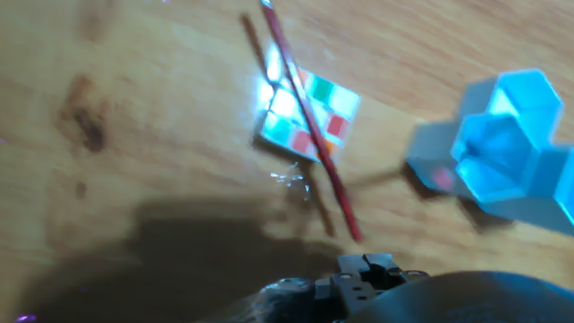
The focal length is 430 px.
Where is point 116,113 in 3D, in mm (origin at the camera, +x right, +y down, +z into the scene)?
(-130, -37, 334)

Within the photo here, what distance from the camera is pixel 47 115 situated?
1.075 ft

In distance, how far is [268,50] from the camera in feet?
1.14

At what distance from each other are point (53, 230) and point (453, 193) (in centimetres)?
30.8

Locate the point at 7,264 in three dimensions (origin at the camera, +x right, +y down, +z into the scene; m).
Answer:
(-0.210, 0.077, 0.327)

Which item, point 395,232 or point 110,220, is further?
point 395,232

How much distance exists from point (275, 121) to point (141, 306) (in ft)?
0.58

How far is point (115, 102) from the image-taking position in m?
0.33

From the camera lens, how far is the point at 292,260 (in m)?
0.36

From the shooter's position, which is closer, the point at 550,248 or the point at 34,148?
the point at 34,148

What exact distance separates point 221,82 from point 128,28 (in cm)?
7.9

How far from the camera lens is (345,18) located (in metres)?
0.35

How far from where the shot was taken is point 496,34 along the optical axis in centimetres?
37.1

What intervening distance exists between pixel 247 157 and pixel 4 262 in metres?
0.20

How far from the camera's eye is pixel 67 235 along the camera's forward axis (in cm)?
33.3

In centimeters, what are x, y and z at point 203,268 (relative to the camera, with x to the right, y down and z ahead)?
(-6.6, 8.5, 34.7)

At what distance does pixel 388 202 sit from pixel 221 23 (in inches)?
7.78

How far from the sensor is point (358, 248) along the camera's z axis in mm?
363

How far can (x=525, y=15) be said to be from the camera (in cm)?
37.3

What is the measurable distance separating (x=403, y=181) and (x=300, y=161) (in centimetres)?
8.9
